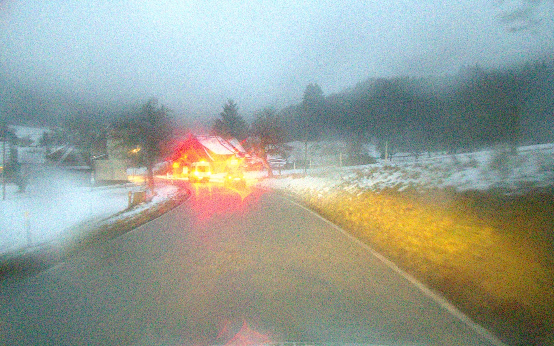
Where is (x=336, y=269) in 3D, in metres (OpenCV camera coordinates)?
(0.84, 1.46, 7.20)

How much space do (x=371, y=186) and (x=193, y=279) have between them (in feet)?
32.3

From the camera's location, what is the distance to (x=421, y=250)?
7812 mm

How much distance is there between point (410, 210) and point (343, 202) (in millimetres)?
5424

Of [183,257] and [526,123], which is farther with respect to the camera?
[526,123]

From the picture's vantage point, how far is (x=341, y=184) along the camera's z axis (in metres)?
19.9

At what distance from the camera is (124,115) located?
5935cm

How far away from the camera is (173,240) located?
1023cm

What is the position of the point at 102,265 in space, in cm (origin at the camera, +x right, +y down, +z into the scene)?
(-301, 152, 783)

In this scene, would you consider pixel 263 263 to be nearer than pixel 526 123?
Yes

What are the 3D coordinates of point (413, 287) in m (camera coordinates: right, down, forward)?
(1.79, 1.52, 6.32)

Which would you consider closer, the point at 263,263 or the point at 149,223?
the point at 263,263

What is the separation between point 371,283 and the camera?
21.5ft

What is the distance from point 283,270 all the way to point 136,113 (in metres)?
56.5

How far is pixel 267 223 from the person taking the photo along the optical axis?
44.3 ft

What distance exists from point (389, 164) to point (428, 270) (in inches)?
487

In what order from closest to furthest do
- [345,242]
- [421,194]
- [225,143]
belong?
[345,242]
[421,194]
[225,143]

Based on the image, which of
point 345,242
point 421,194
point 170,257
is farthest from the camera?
point 421,194

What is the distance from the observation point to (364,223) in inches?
456

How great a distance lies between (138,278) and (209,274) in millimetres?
1013

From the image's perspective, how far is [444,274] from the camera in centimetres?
643

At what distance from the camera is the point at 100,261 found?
813cm

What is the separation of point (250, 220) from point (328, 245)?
16.1 feet
